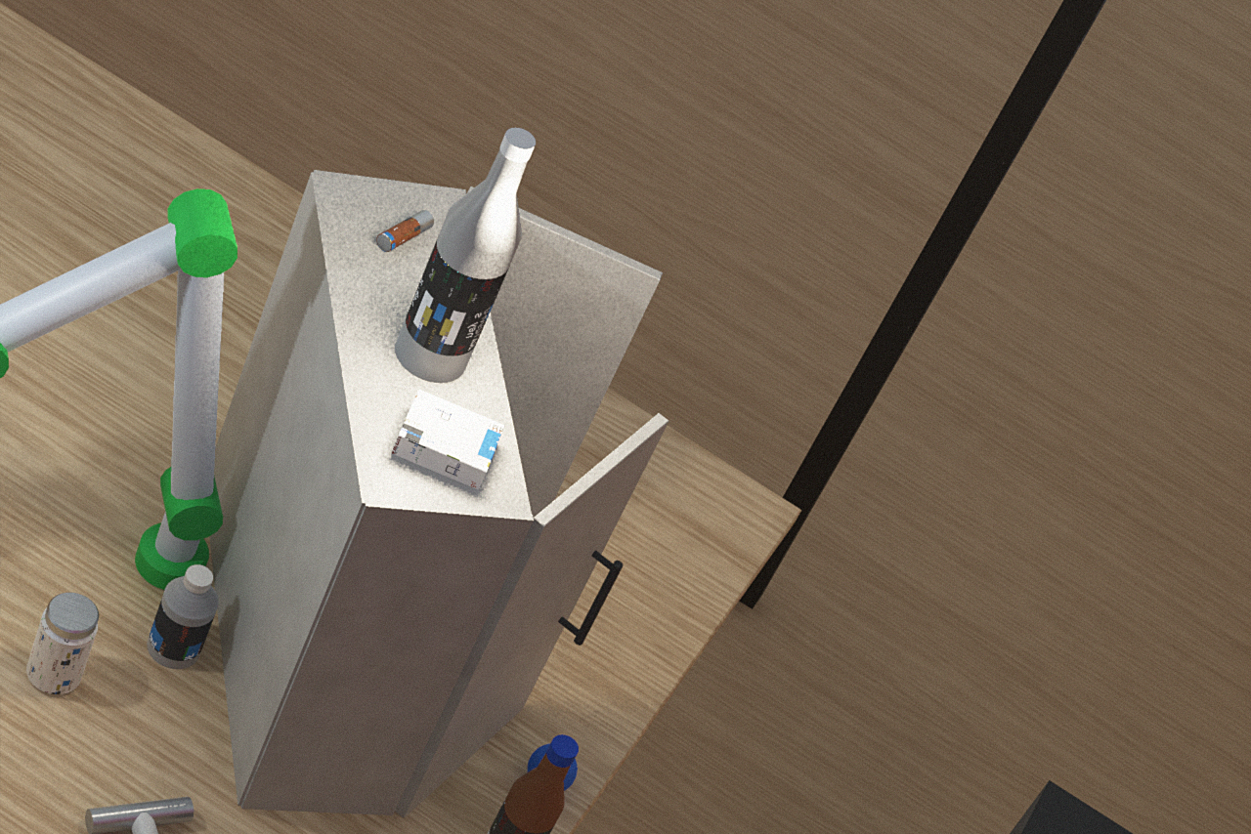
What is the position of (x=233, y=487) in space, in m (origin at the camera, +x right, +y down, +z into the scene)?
(-0.445, 0.080, 3.155)

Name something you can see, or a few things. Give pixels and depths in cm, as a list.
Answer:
- bottle (184, 619): 303.3 cm

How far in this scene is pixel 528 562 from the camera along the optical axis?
2.760m

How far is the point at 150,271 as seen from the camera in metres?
2.790

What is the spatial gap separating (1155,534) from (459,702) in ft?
8.619

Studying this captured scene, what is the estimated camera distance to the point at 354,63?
17.776ft

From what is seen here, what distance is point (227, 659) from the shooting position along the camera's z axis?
3.103 metres

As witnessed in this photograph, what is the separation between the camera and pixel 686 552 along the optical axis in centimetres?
348.8

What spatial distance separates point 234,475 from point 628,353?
201.4 cm

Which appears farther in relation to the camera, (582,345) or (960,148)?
(960,148)

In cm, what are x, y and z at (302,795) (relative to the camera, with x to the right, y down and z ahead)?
(-34.8, 40.8, 299.6)

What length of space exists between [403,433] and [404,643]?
0.818ft

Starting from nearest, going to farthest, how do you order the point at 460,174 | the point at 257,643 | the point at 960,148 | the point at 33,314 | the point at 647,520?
the point at 33,314 → the point at 257,643 → the point at 647,520 → the point at 460,174 → the point at 960,148

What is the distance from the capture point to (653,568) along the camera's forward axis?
11.314 feet

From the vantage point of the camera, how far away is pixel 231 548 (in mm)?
3136

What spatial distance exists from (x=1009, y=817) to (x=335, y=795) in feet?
6.250

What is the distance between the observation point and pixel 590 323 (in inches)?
121.90
